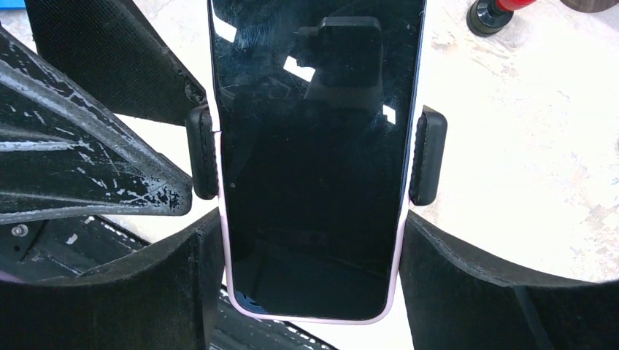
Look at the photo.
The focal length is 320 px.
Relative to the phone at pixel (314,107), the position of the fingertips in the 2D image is lower.
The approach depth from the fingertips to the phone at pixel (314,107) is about 0.7 cm.
